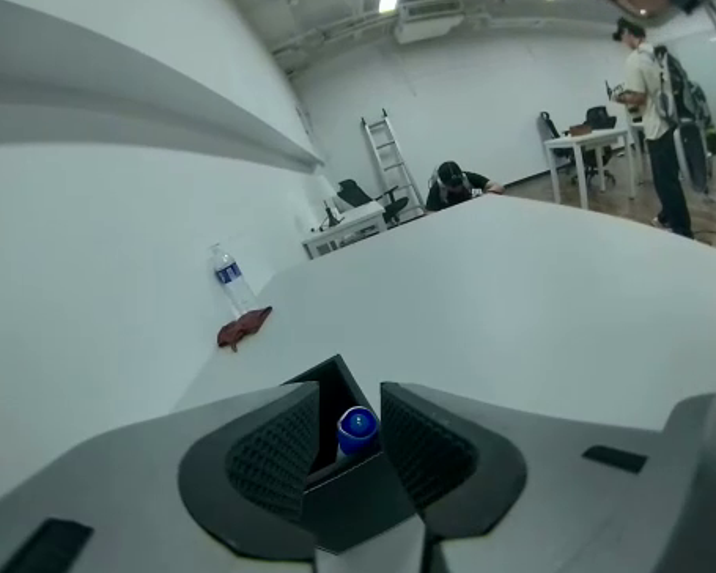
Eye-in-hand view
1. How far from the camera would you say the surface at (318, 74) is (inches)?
112.9
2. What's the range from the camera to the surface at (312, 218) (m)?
1.993
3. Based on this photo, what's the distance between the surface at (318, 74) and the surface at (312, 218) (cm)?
283.3
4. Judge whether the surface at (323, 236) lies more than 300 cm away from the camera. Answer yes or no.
no
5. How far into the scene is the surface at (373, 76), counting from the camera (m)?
2.884
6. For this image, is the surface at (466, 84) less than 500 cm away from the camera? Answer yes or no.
yes
